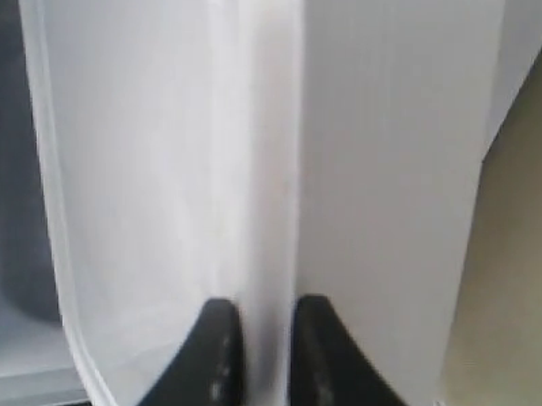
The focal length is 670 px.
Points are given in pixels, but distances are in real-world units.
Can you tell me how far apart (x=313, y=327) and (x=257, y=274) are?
0.042 ft

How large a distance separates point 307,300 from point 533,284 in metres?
0.174

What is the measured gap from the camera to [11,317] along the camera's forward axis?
0.993 ft

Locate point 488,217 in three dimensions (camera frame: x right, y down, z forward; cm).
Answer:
(9.1, 0.6, 28.4)

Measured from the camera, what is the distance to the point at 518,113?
260mm

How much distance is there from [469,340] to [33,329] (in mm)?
193

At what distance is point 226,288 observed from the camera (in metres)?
0.119

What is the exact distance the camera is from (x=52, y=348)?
0.295 metres

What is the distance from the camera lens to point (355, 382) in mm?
89

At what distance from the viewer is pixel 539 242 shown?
10.03 inches

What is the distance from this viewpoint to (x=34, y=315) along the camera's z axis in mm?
306

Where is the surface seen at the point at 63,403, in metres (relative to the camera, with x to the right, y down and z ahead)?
(-0.088, 0.085, 0.291)

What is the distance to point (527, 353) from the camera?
0.267m

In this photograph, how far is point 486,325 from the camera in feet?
0.951

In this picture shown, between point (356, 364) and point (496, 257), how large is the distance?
0.204 metres

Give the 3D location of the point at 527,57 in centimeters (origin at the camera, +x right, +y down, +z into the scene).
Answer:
(9.2, -5.2, 23.9)
